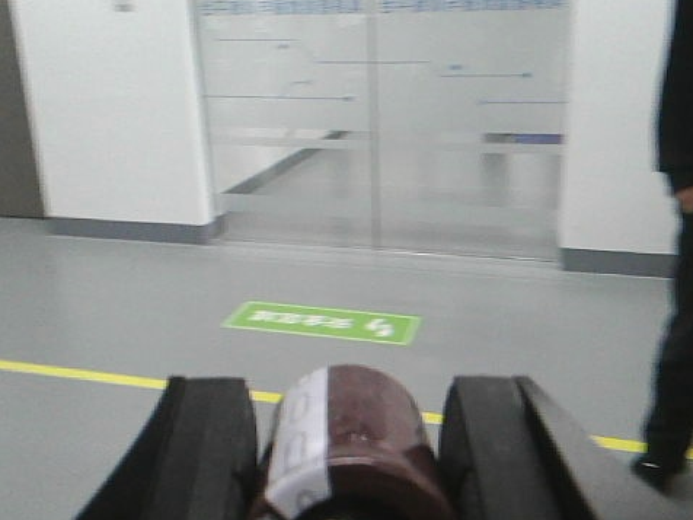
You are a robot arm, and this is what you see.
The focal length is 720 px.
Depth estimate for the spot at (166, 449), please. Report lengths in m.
I'd estimate 0.092 m.
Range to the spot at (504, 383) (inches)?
Somewhere near 4.1 in.
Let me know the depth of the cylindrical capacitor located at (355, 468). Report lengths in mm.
It's 90 mm away.
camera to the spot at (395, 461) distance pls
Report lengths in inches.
It's roughly 3.6 in from the lens.
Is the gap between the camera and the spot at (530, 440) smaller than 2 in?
No.
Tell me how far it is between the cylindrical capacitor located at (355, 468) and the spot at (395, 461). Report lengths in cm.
Straight line: 0.5 cm.
